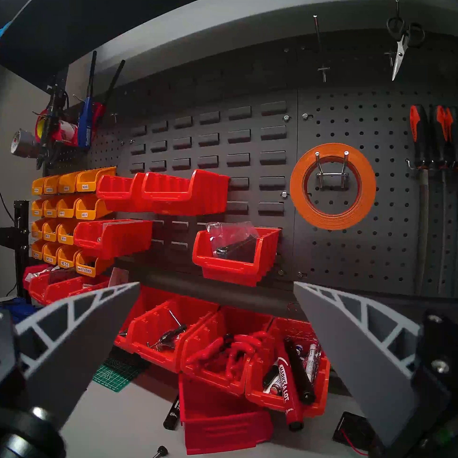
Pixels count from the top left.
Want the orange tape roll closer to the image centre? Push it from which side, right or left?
right
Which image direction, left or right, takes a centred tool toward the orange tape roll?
right
